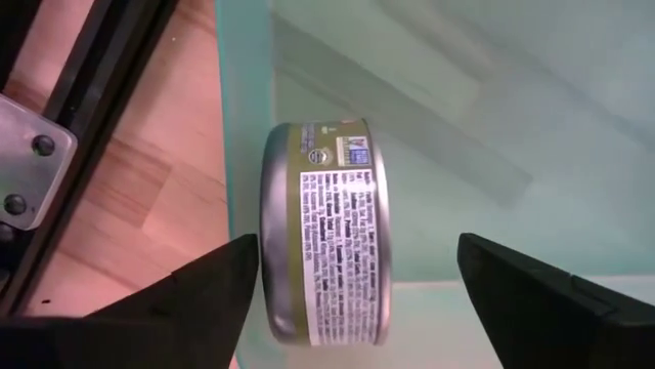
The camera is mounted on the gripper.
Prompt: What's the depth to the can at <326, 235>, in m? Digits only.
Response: 0.092

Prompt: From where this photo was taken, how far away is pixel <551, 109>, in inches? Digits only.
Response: 6.8

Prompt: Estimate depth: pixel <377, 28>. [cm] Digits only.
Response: 16.2

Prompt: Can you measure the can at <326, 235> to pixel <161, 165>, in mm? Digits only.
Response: 117

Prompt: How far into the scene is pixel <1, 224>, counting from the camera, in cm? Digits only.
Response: 14.6

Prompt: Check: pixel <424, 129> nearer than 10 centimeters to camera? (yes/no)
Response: no

